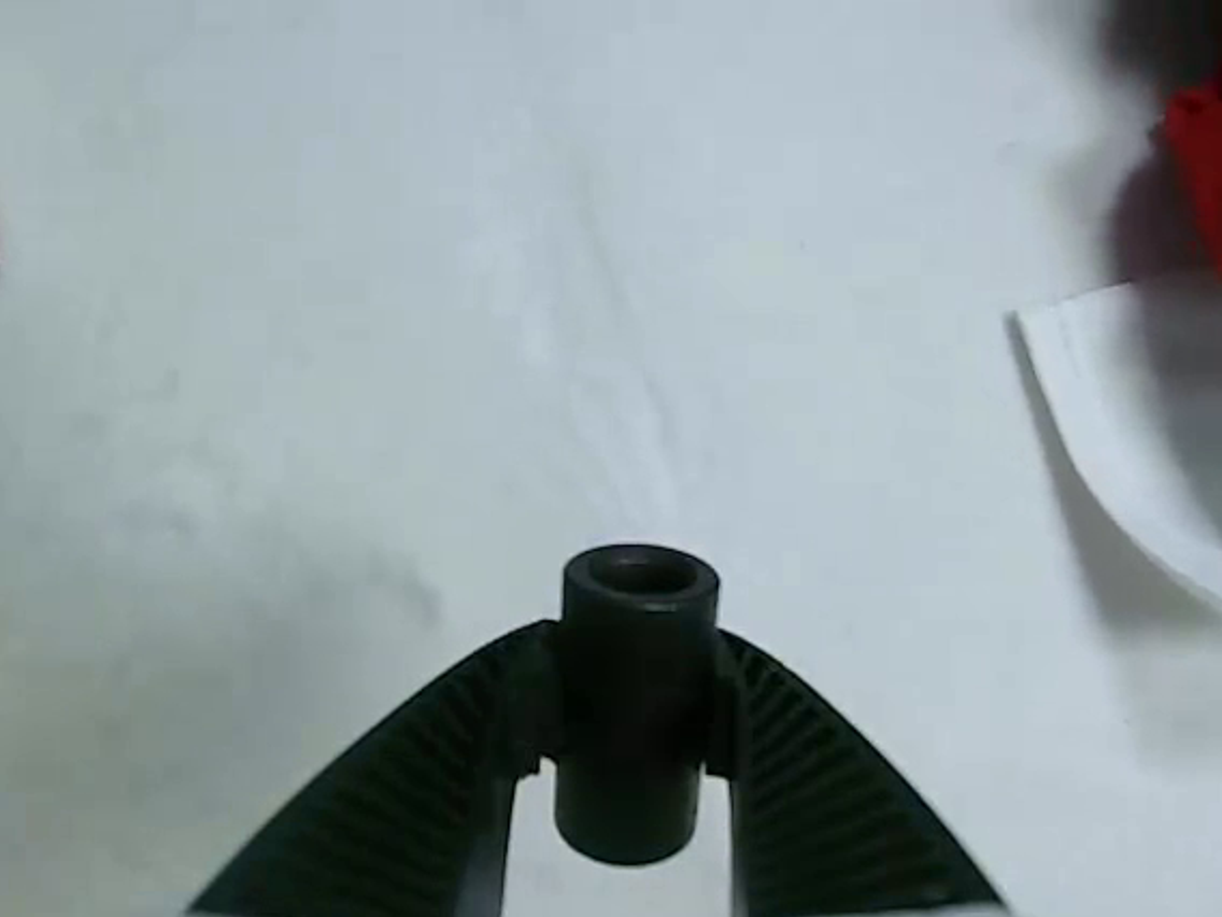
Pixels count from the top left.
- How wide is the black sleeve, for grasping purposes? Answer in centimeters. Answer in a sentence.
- To grasp the black sleeve, the gripper must open about 2.1 cm.
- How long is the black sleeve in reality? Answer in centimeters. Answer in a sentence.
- Taking its longest dimension, the black sleeve measures about 4.6 cm.
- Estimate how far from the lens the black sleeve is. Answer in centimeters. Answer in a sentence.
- From the lens, the black sleeve is about 12.8 cm away.
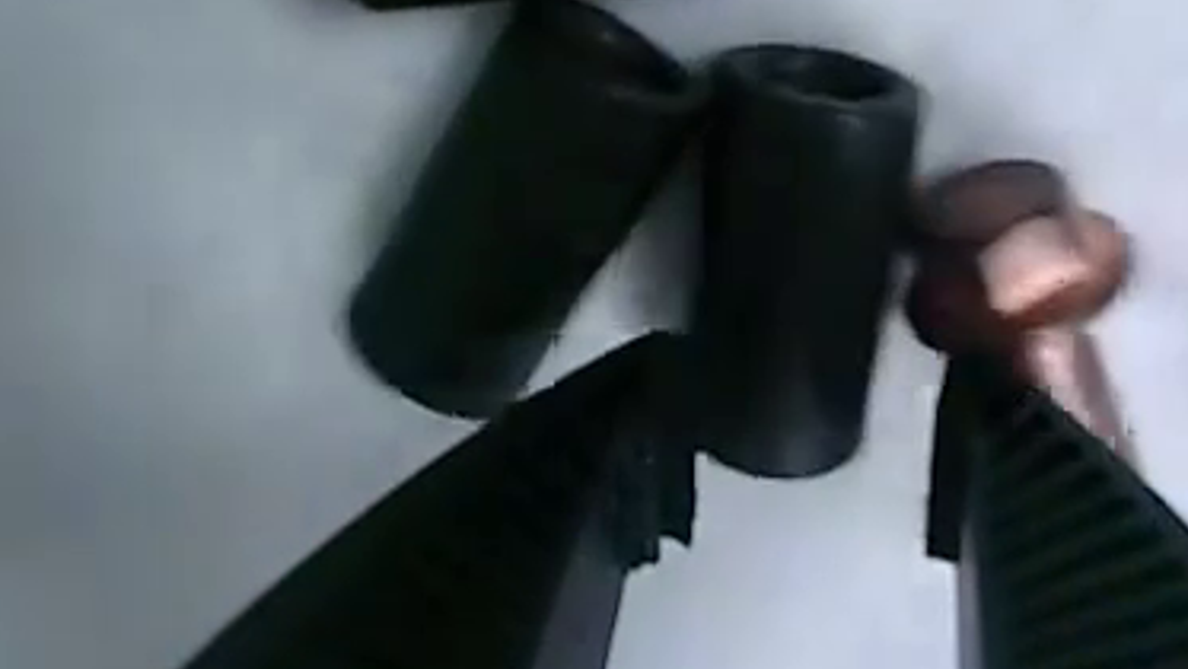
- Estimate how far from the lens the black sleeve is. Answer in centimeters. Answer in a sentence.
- From the lens, the black sleeve is about 13.2 cm away.
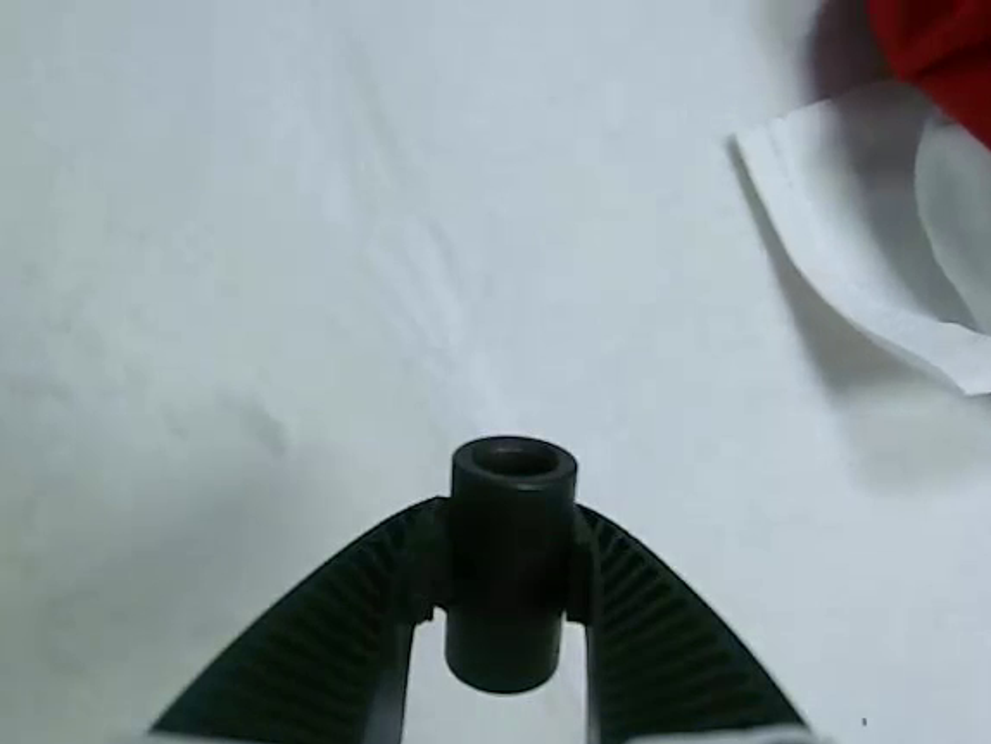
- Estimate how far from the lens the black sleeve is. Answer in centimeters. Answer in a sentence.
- From the lens, the black sleeve is about 12.5 cm away.
